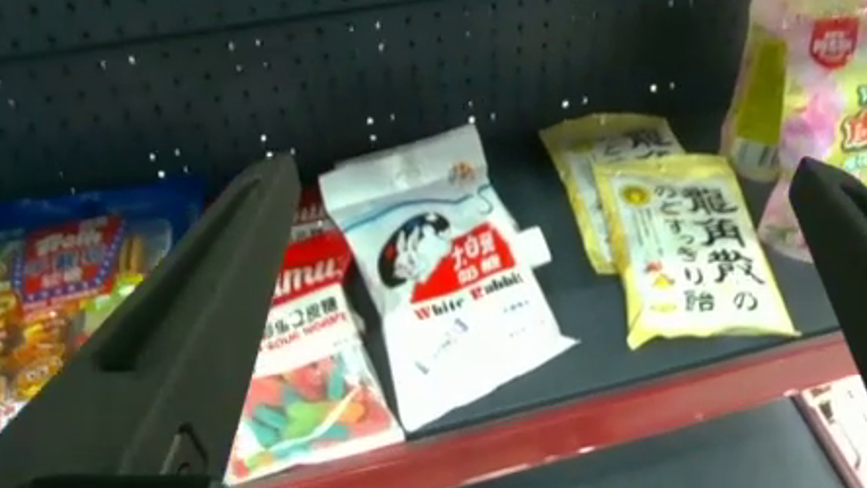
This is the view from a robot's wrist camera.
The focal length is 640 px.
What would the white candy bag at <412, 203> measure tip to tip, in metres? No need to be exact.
Maybe 0.22 metres.

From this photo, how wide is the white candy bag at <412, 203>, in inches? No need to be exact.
Looks like 5 inches.

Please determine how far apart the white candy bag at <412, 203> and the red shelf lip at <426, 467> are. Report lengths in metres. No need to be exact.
That's roughly 0.20 metres.

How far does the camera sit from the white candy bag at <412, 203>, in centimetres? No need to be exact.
Looks like 53 centimetres.

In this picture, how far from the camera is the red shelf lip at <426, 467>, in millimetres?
Looks like 454 millimetres.

